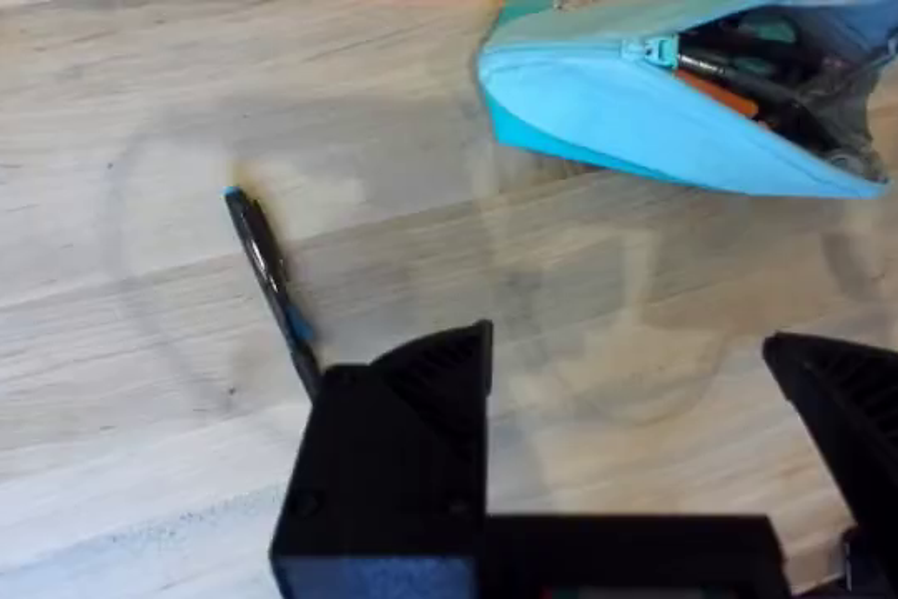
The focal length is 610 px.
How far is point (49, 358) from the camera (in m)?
0.32
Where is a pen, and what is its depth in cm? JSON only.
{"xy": [245, 210], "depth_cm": 32.4}
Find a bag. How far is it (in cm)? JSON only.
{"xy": [589, 100], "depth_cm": 30.4}
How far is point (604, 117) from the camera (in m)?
0.31
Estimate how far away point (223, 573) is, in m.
0.36
